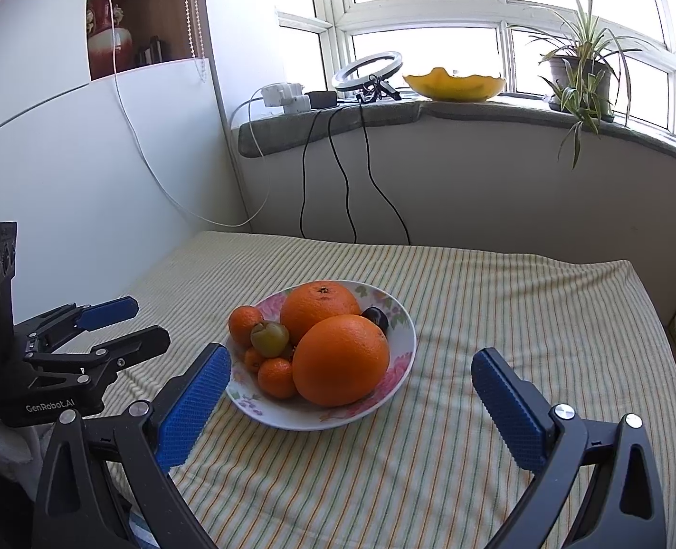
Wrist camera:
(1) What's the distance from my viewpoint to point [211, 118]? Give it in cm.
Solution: That's 57cm.
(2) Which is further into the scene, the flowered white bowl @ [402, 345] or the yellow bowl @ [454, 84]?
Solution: Probably the yellow bowl.
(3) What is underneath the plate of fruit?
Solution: A striped cloth is underneath the plate of fruit.
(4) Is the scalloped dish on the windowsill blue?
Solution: No, the scalloped dish on the windowsill is yellow.
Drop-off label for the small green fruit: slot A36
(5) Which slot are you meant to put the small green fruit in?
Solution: The small green fruit should go in slot A36.
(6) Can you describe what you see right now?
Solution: I see a plate of mixed fruit on a cloth-covered surface between gripper fingers with blue pads, with a windowsill holding a plant and other items behind it.
